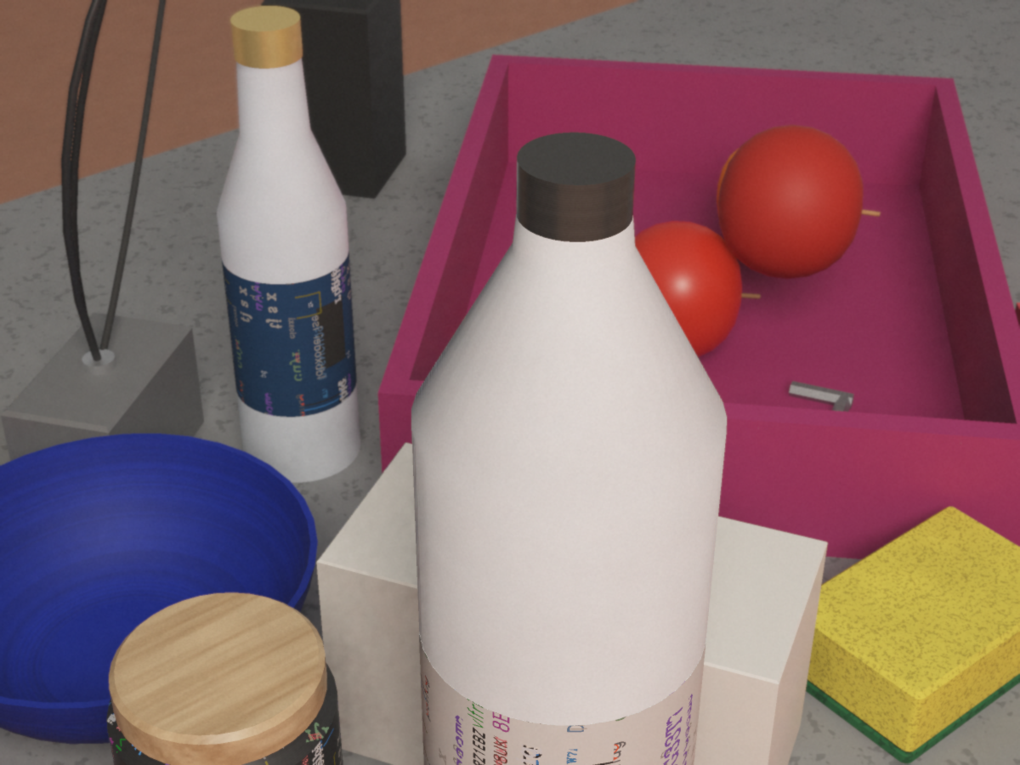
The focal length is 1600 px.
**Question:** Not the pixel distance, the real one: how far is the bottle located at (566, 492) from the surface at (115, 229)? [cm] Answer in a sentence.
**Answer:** The bottle located at (566, 492) and the surface at (115, 229) are 67.3 centimeters apart.

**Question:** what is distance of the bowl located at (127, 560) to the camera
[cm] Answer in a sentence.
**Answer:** The distance from the camera to the bowl located at (127, 560) comes out to 73.1 centimeters.

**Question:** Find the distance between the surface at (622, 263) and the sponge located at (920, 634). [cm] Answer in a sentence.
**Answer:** From the surface at (622, 263) to the sponge located at (920, 634) it is 31.1 centimeters.

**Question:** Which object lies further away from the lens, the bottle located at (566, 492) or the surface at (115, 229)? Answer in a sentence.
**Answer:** Checking the bottle located at (566, 492) against the surface at (115, 229), the farther from the camera turns out to be the surface at (115, 229).

